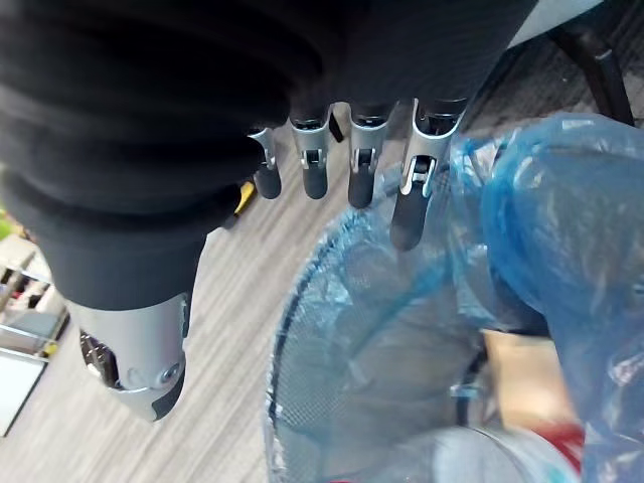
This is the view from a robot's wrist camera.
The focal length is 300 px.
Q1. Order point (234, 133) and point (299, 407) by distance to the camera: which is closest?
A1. point (234, 133)

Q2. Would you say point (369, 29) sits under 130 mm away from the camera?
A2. Yes

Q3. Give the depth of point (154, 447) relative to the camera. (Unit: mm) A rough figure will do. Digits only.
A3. 811

